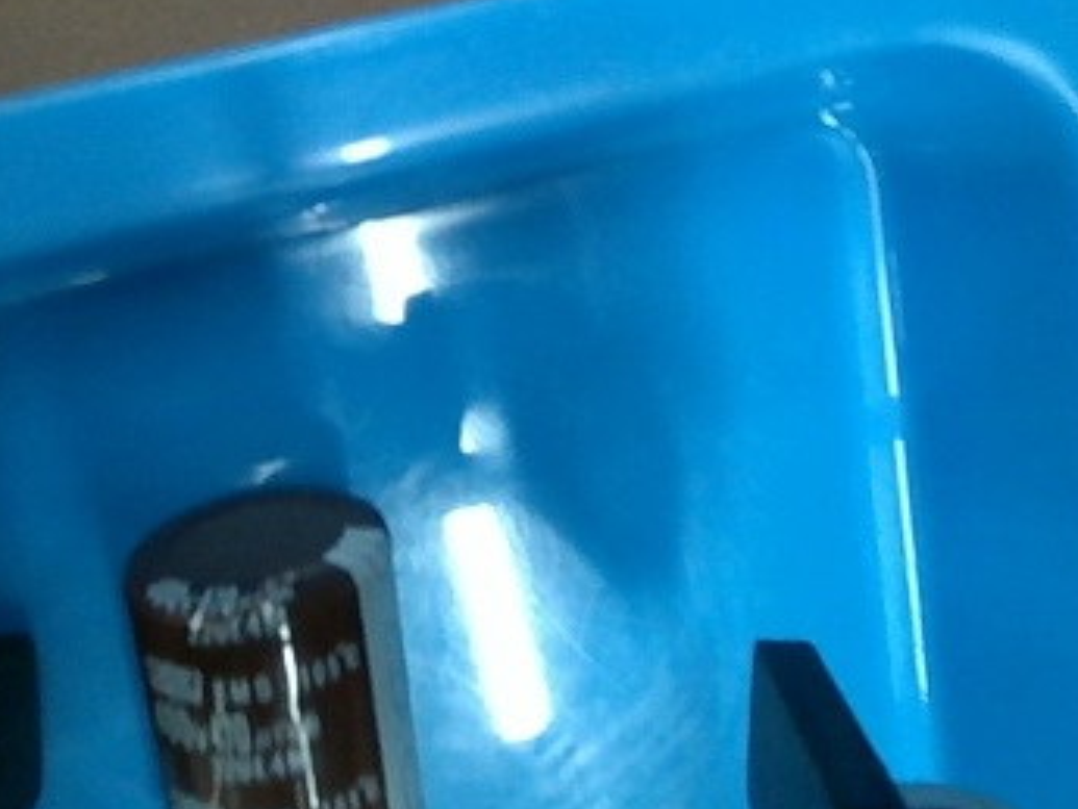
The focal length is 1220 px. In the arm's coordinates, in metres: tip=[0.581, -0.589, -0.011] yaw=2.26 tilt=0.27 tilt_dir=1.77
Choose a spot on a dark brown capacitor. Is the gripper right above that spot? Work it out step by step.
Dark brown capacitor: at (273, 754)
Spot straight below the gripper: (393, 711)
Gap right in the picture ≈ -0.018 m
Gap up in the picture ≈ 0.020 m, after correcting for the viewing angle (in raw pixels, the point is below the landing spot)
Picture right, in the arm's axes = (cos(yaw), sin(yaw)) = (cos(2.26), sin(2.26)) = (-0.636, 0.772)
Picture up, in the arm's axes = (-sin(yaw), cos(yaw)) = (-0.772, -0.636)
Move = gap right * picture right + gap up * picture up = -0.018 * (-0.636, 0.772) + 0.020 * (-0.772, -0.636) = (-0.004, -0.027) m
New position = tip + move = (0.581, -0.589) + (-0.004, -0.027) = (0.577, -0.616) m
Distance to move = sqrt((-0.004)^2 + (-0.027)^2) = 0.027 m
Lined up (within 0.02 m)? 0.027 >= 0.02, so no
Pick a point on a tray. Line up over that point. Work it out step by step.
Tray: at (710, 7)
Spot straight below the gripper: (393, 711)
Gap right in the picture ≈ 0.027 m
Gap up in the picture ≈ 0.093 m
Picture right, in the arm's axes = (cos(yaw), sin(yaw)) = (cos(2.26), sin(2.26)) = (-0.636, 0.772)
Picture up, in the arm's axes = (-sin(yaw), cos(yaw)) = (-0.772, -0.636)
Move = gap right * picture right + gap up * picture up = 0.027 * (-0.636, 0.772) + 0.093 * (-0.772, -0.636) = (-0.089, -0.038) m
New position = tip + move = (0.581, -0.589) + (-0.089, -0.038) = (0.492, -0.627) m
Distance to move = sqrt((-0.089)^2 + (-0.038)^2) = 0.097 m
Lined up to begin with (within 0.02 m)? 0.097 >= 0.02, so no
